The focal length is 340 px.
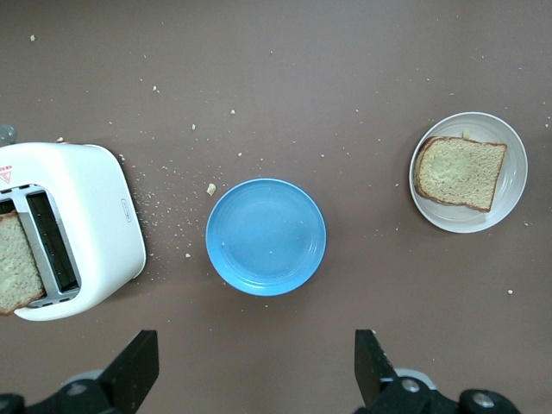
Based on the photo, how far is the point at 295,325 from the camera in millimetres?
596

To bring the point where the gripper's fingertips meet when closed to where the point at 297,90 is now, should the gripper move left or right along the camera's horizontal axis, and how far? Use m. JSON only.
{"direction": "right", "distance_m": 0.040}

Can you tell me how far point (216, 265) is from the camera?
555 mm

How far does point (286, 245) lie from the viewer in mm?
569

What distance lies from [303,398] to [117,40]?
0.694 m

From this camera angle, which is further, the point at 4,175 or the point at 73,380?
the point at 4,175

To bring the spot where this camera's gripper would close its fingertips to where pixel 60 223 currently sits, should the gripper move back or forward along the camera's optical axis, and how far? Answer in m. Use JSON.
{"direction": "forward", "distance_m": 0.235}

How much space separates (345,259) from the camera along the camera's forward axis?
582 mm

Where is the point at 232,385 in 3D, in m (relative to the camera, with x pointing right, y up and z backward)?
(-0.085, -0.322, -0.610)

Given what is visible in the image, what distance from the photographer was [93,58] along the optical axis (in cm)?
52.7

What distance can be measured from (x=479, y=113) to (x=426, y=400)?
560 millimetres

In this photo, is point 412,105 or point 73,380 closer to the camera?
point 73,380

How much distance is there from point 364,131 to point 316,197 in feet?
0.445

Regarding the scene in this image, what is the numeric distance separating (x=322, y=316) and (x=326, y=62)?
1.413 feet

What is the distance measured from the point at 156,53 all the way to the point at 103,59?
0.281ft

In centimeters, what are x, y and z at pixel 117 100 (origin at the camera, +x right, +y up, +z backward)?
(-26.1, 17.9, -53.7)

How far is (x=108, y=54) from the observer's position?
0.527 m

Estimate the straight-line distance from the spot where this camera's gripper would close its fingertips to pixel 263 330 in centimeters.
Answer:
45.9

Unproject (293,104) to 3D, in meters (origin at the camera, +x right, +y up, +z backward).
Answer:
(0.024, 0.173, -0.545)

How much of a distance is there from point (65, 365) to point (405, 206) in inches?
26.31

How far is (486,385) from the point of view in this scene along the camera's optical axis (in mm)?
618

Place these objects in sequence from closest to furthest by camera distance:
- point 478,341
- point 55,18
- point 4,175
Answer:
point 4,175, point 55,18, point 478,341

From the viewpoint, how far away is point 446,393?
2.031 ft

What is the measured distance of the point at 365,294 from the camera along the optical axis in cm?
59.1

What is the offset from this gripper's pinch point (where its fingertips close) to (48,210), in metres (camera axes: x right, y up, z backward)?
(-0.276, 0.062, -0.248)

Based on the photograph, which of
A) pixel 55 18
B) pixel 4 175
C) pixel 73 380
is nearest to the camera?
pixel 73 380
